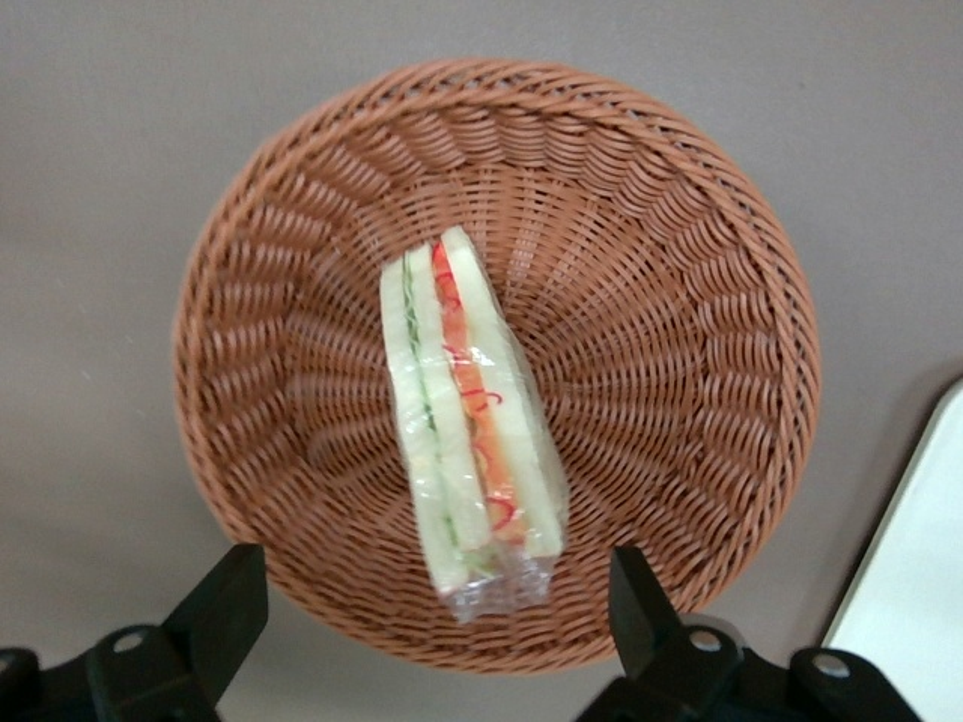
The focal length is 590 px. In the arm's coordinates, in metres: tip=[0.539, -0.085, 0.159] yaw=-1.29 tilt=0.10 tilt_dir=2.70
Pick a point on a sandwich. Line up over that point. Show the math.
Sandwich: at (467, 430)
Going straight down, the gripper lands at: (460, 481)
Gap right in the image ~ 0.001 m
Gap up in the image ~ 0.014 m
Image right, in the arm's axes = (cos(yaw), sin(yaw)) = (cos(-1.29), sin(-1.29)) = (0.277, -0.961)
Image up, in the arm's axes = (-sin(yaw), cos(yaw)) = (0.961, 0.277)
Move = gap right * image right + gap up * image up = 0.001 * (0.277, -0.961) + 0.014 * (0.961, 0.277) = (0.014, 0.003) m
New position = tip + move = (0.539, -0.085) + (0.014, 0.003) = (0.553, -0.082) m
Length of the move = sqrt(0.014**2 + 0.003**2) = 0.014 m
Already lined up (within 0.02 m)? 0.014 < 0.02, so yes
